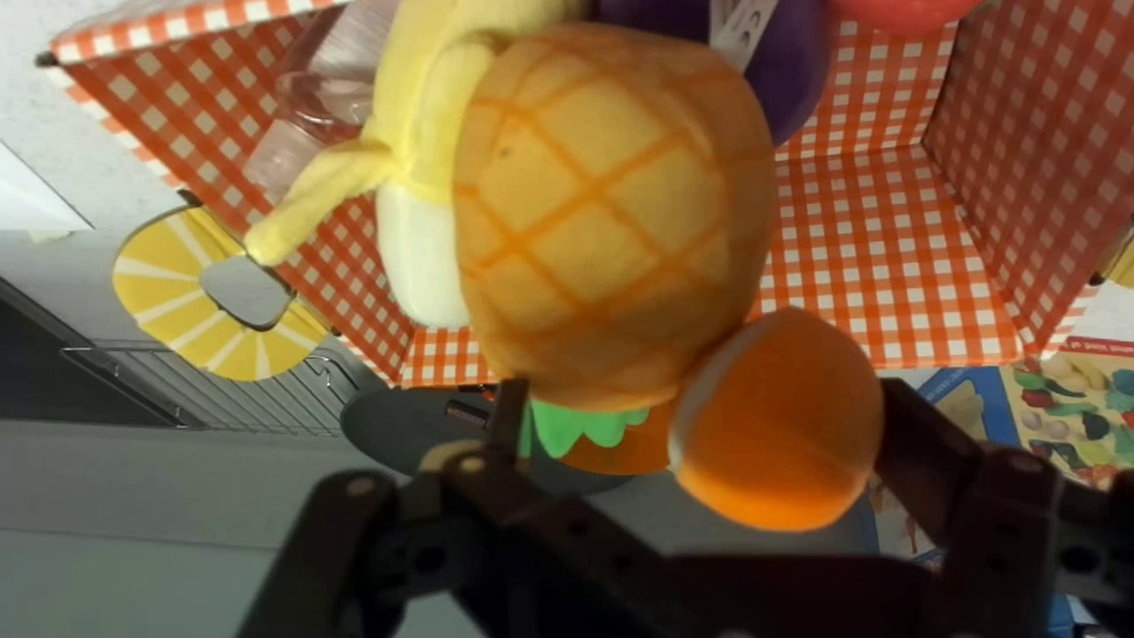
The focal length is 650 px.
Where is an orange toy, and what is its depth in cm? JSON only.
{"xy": [777, 419], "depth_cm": 13.4}
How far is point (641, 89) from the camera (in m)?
0.13
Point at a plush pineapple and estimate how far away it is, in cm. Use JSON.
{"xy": [616, 180], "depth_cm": 13.2}
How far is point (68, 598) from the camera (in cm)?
63.1
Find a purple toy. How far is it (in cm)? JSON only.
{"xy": [785, 73], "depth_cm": 17.6}
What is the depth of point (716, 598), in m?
0.08
